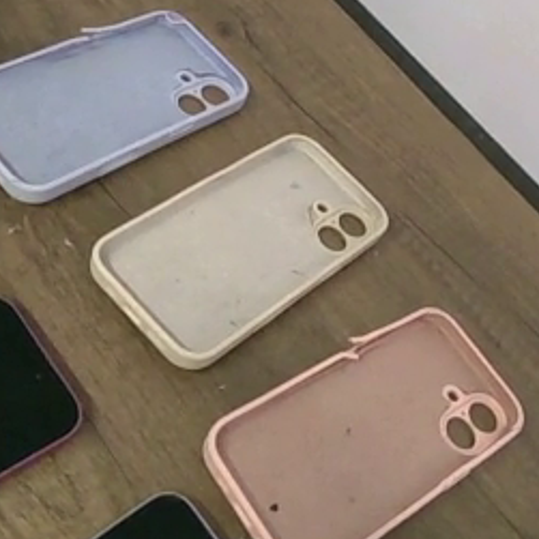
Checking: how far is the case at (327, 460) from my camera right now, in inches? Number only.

14.3

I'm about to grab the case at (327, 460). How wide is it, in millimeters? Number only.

75

